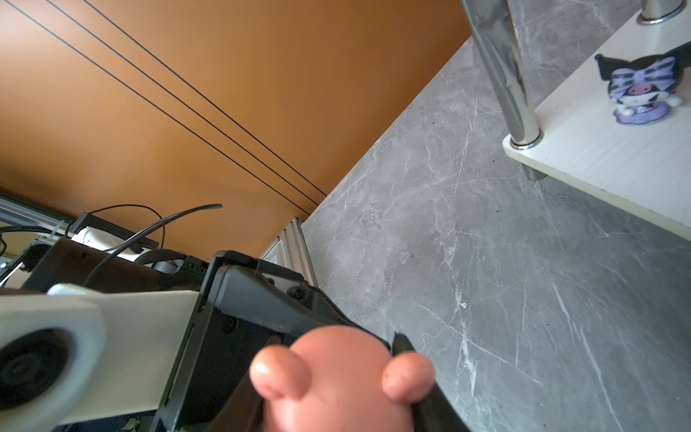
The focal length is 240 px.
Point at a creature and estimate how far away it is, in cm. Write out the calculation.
Pixel: (332, 384)
Edges: (250, 378), (434, 378)
Apparent size = 434 - 250 = 184 px
True size: about 4.4 cm
Distance from the camera = focal length * true size / apparent size = 240 * 4.4 / 184 = 5.7 cm
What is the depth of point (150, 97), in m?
0.461
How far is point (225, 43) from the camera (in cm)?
45.5
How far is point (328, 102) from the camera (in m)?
0.563
